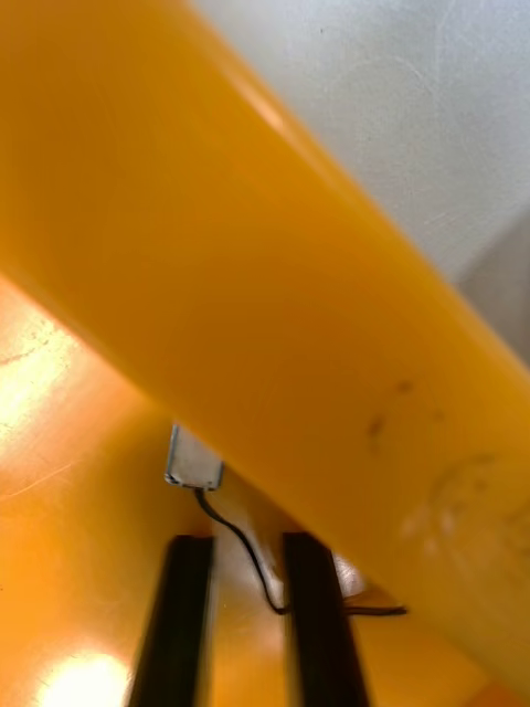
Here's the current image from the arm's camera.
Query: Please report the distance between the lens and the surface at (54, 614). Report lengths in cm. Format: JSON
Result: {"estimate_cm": 10.8}
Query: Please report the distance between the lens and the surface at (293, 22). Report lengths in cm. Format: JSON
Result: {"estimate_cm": 7.9}
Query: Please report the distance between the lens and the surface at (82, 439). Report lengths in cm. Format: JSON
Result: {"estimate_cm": 9.4}
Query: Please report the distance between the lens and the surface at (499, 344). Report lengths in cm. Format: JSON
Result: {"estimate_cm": 9.6}
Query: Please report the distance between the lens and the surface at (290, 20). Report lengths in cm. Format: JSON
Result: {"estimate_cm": 7.9}
